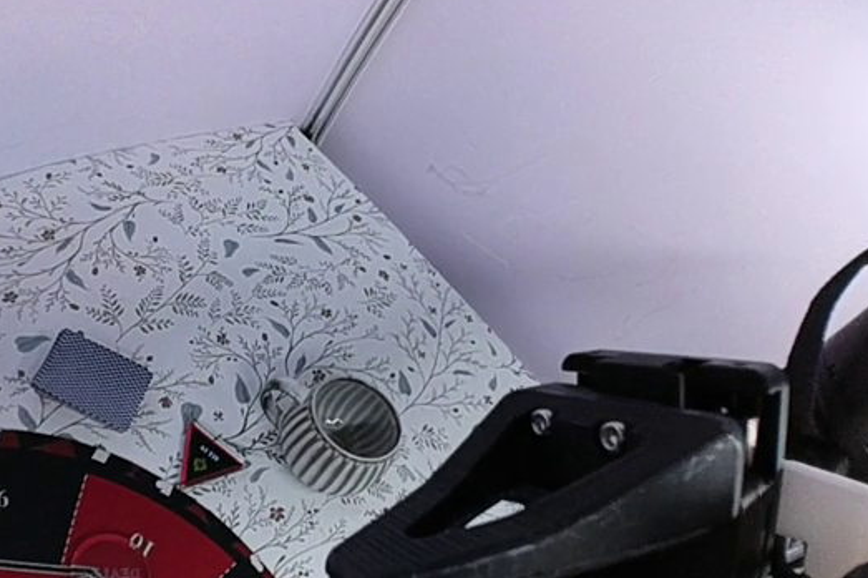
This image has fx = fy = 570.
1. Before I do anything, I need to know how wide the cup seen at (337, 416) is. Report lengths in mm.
104 millimetres
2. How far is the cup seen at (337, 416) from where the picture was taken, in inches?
19.5 inches
